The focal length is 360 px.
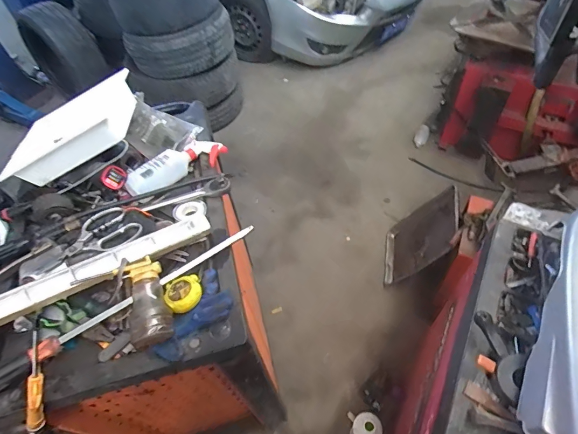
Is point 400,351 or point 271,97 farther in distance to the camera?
point 271,97

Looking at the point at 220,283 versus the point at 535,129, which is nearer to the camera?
the point at 220,283

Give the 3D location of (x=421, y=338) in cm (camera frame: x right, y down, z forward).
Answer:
(54.4, 49.8, 145.6)

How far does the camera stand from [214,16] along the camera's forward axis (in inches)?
78.52

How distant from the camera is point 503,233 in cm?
85.1

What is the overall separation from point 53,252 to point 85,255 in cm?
7.1

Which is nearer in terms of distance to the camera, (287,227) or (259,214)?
(287,227)

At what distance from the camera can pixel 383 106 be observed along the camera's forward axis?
253.6cm

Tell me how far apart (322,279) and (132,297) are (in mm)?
1269

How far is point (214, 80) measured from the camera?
2.174 m

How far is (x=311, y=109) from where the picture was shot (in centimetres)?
248.5

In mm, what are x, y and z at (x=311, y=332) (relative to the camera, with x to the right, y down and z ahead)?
(108, 538, 1678)

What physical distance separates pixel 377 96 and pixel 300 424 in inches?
84.46

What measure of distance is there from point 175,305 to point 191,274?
2.86 inches

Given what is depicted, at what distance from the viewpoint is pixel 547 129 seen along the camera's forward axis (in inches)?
74.24

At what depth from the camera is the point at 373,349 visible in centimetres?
156.1

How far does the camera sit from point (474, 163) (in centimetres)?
209.5

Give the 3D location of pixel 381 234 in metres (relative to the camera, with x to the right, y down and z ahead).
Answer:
(0.496, 0.092, 1.919)

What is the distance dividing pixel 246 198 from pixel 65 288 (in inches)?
61.04

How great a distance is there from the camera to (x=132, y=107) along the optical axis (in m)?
0.914

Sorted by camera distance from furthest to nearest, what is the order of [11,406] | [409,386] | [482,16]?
[482,16] → [409,386] → [11,406]

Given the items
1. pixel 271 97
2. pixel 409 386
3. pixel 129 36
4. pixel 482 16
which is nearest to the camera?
pixel 409 386

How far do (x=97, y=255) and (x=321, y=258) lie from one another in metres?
1.303
